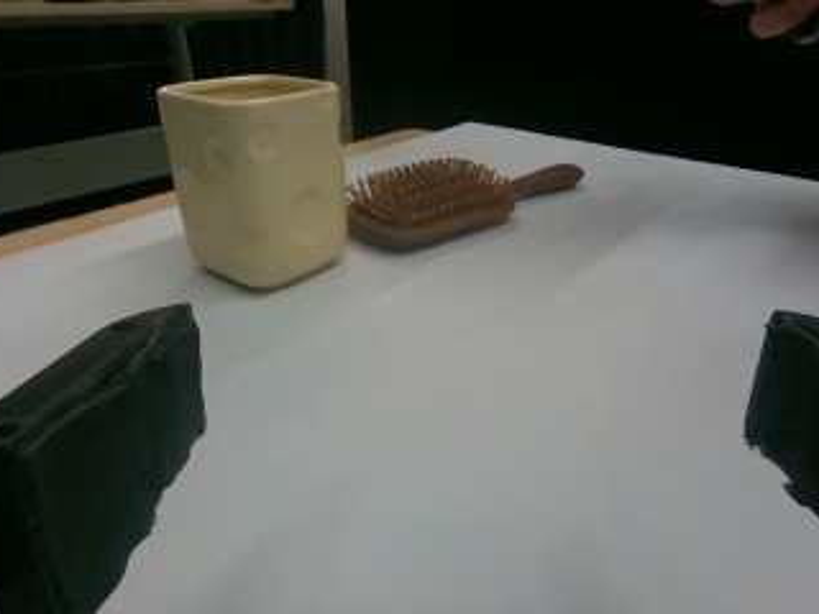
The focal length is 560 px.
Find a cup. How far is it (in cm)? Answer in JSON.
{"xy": [252, 126], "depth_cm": 28.0}
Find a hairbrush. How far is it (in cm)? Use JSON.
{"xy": [423, 200], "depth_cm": 39.2}
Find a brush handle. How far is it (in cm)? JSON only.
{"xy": [556, 177], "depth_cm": 49.1}
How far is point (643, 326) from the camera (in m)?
0.305
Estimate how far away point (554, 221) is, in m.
0.441
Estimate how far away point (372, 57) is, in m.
1.495
